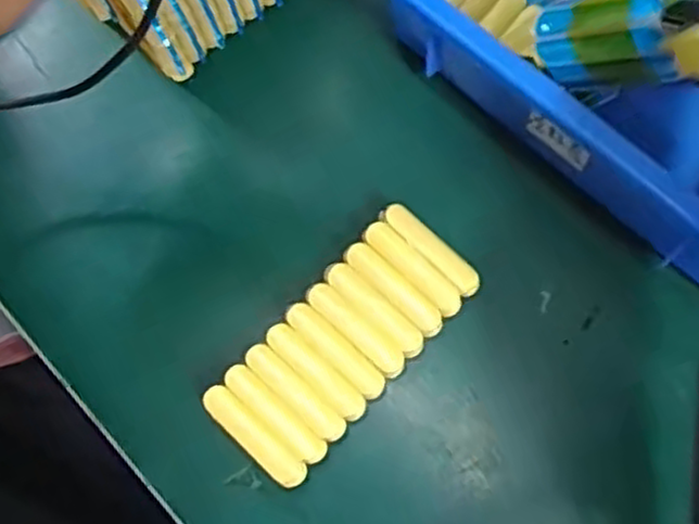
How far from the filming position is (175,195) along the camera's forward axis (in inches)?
19.34

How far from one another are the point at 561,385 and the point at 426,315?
0.273ft

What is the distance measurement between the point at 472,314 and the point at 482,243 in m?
0.04

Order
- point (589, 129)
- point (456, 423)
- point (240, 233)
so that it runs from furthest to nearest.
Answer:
1. point (240, 233)
2. point (456, 423)
3. point (589, 129)

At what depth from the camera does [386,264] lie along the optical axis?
1.442 feet

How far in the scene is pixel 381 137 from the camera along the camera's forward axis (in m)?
0.49

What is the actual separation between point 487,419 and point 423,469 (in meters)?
0.04

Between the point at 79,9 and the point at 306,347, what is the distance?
0.906ft

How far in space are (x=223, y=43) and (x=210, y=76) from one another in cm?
2.2

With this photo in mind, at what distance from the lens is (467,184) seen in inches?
18.65

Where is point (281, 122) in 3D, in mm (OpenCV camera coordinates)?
(-43, -88, 503)

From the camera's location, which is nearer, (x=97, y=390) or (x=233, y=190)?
(x=97, y=390)

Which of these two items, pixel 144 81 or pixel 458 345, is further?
pixel 144 81

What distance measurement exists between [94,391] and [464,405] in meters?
0.20

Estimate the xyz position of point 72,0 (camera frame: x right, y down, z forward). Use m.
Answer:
(-0.179, -0.169, 0.521)

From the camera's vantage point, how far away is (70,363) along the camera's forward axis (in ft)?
1.47

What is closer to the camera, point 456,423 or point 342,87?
point 456,423

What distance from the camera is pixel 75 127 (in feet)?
1.61

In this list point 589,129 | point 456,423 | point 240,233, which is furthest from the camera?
point 240,233

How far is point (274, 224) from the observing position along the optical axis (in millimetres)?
484

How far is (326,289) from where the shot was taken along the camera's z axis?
0.44 metres

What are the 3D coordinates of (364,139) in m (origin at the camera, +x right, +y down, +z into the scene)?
(0.009, -0.075, 0.492)

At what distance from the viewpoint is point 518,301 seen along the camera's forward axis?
447 mm
